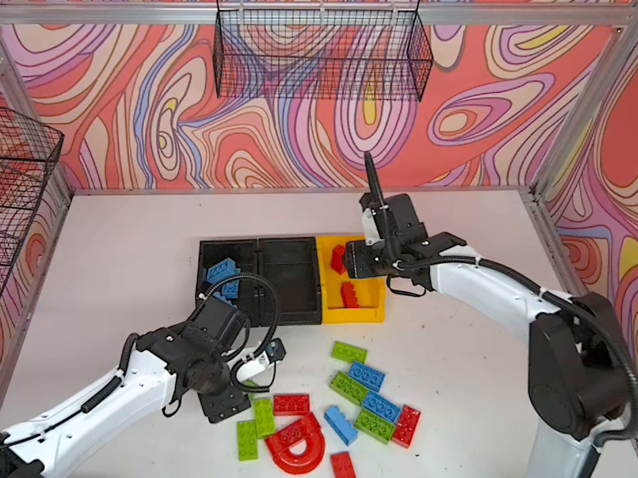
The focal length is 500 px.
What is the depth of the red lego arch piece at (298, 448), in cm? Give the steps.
Edge pixels: (274, 463), (322, 433)
Real size ≈ 9.3 cm
Apparent size = sqrt((322 - 274)^2 + (463 - 433)^2) = 57 px
Depth = focal length * real size / apparent size = 500 * 9.3 / 57 = 81.6 cm
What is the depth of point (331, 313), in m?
0.970
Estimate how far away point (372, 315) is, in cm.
97.1
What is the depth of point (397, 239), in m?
0.744
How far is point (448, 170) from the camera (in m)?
1.256
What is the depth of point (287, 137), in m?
1.177
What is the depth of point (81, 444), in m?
0.474
